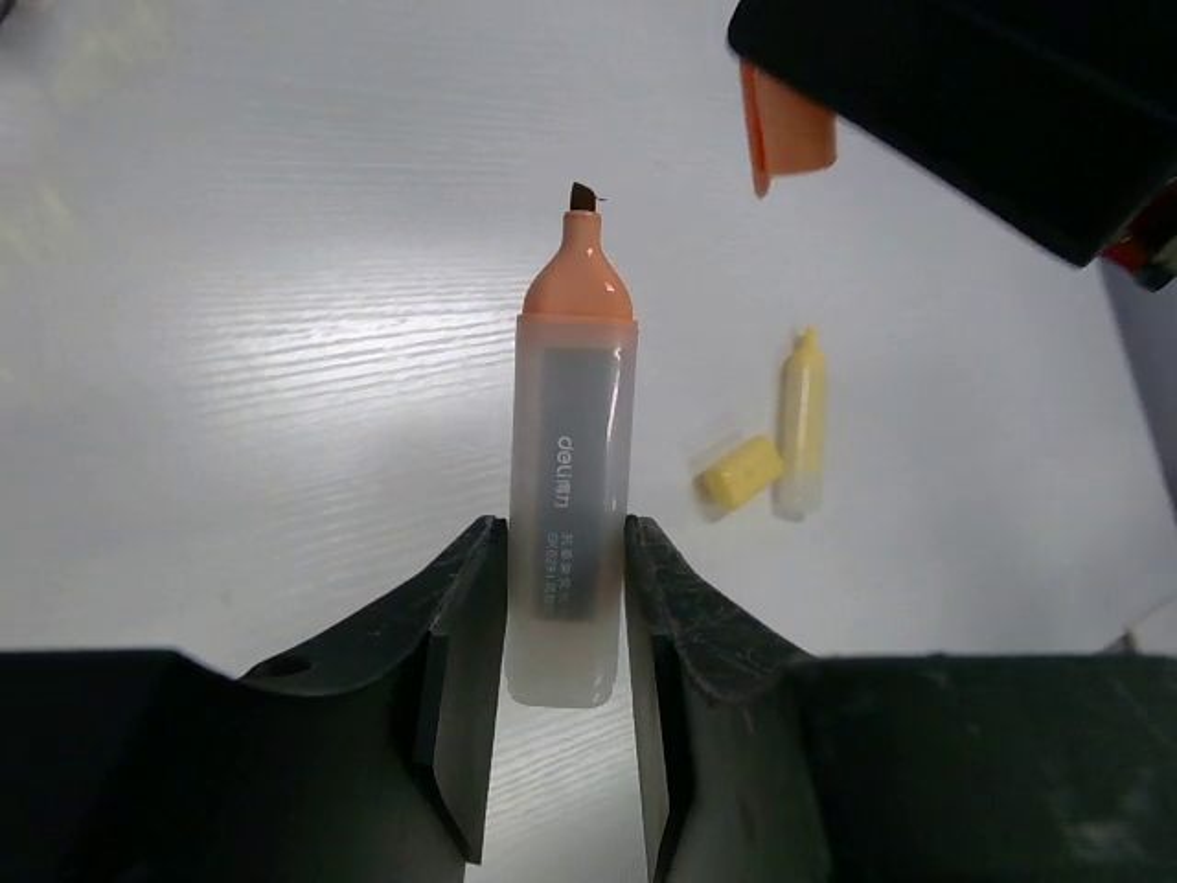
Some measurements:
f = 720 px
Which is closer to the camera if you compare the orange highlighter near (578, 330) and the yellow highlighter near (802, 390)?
The orange highlighter

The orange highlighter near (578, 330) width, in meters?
0.023 meters

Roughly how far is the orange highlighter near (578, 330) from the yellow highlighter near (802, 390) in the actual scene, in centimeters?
26.5 centimeters

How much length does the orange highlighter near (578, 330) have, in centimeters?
10.6 centimeters

